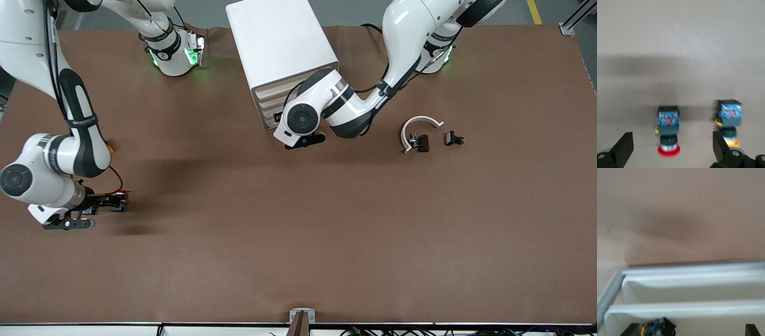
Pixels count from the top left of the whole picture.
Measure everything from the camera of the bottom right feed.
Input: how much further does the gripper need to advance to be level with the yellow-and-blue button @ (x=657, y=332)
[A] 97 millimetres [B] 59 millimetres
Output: A
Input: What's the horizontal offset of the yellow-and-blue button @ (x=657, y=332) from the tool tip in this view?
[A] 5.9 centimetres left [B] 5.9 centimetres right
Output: A
